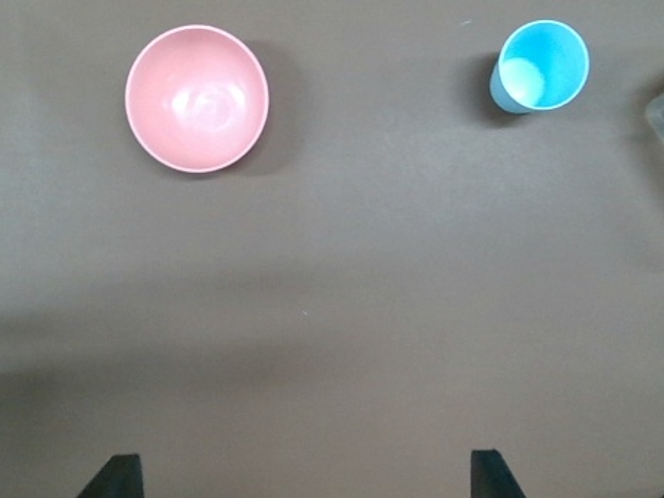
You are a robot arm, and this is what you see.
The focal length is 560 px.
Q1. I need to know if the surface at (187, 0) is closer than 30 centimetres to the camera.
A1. no

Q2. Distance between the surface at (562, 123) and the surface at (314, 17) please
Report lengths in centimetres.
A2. 27.0 centimetres

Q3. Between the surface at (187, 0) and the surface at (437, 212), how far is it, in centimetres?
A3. 33.0 centimetres

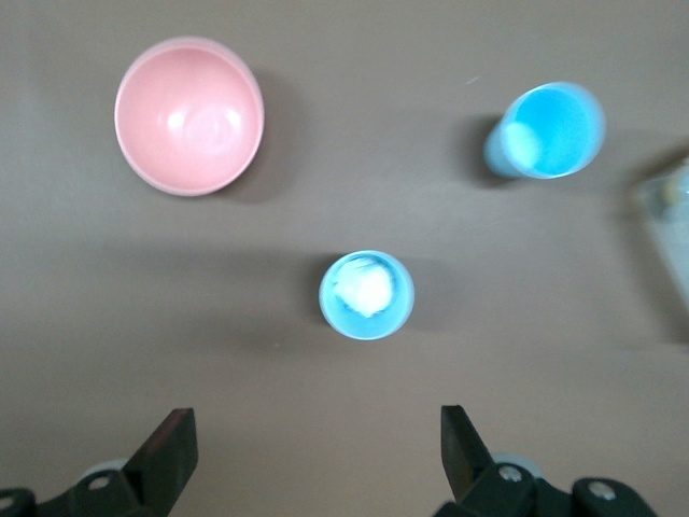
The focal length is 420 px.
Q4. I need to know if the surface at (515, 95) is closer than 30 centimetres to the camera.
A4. no

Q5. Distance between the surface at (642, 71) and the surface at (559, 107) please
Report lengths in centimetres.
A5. 12.6 centimetres

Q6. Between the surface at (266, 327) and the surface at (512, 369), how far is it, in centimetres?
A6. 26.2 centimetres

